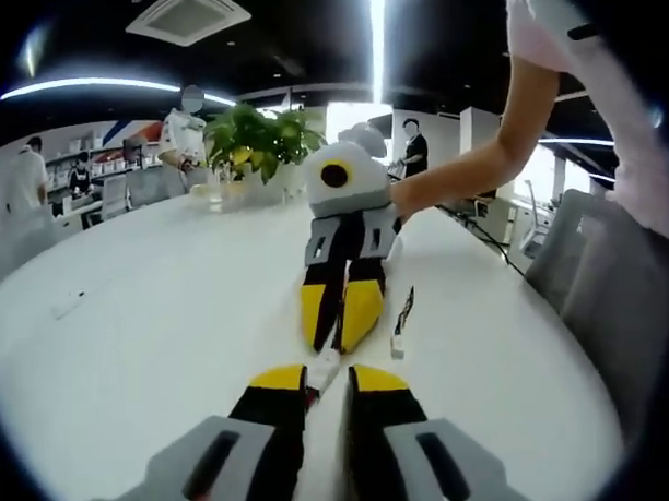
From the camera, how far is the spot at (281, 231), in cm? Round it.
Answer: That's 40 cm.
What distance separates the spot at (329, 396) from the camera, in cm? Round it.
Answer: Close to 11 cm.
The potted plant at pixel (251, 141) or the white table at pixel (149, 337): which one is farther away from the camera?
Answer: The potted plant is the farther one.
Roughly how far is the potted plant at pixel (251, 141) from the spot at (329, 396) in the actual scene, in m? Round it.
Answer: It comes to 0.60 m.
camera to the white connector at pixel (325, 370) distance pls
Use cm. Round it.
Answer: Roughly 12 cm from the viewpoint.
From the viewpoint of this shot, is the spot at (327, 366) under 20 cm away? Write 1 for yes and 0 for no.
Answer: 1
